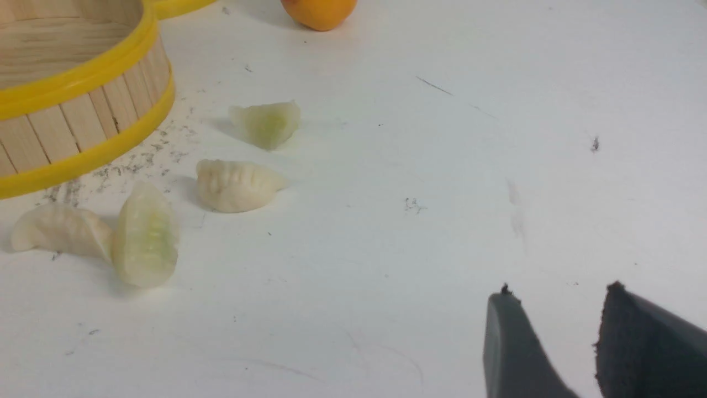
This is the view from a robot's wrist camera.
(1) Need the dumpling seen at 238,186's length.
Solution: About 5.2 cm
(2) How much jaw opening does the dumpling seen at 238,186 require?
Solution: About 3.2 cm
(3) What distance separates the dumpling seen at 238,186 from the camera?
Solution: About 30.4 cm
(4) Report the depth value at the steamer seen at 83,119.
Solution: About 32.2 cm
